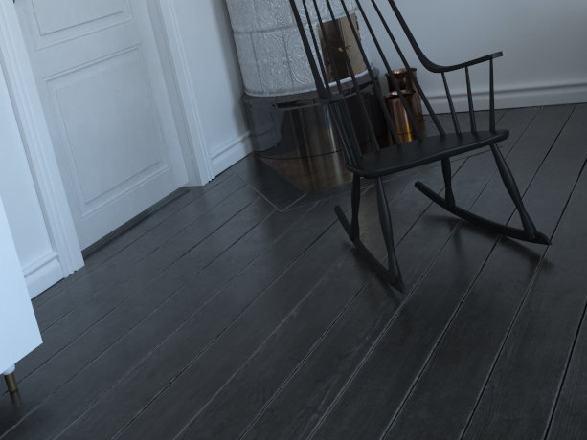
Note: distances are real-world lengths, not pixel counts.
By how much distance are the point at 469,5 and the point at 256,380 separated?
2732 millimetres

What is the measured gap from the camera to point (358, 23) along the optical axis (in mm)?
4321

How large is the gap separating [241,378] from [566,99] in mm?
2683

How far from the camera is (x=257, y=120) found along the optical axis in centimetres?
444

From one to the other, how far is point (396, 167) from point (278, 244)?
81cm

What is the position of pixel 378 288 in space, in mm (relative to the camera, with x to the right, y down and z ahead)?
(271, 215, 2755)

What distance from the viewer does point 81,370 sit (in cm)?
263

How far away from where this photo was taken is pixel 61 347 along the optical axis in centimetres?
280

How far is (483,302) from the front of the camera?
8.32 feet

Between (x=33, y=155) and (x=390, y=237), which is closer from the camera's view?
(x=390, y=237)

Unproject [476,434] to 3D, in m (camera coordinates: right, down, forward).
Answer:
(0.41, 0.47, 1.97)

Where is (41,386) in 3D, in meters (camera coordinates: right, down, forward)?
(-0.75, 0.50, 2.57)

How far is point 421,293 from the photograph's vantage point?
2.67 metres

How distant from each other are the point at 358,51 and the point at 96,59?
1397 mm

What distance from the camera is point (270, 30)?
13.7ft

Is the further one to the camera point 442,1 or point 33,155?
point 442,1

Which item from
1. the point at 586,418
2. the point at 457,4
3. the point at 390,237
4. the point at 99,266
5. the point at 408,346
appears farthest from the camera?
the point at 457,4

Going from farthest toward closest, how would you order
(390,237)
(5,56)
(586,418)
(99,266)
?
1. (99,266)
2. (5,56)
3. (390,237)
4. (586,418)

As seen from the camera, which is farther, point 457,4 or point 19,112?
point 457,4

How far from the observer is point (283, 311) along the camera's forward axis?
2735 millimetres

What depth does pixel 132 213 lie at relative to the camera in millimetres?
3885

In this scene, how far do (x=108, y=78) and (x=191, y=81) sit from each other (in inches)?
21.2

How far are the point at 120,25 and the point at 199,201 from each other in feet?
2.97
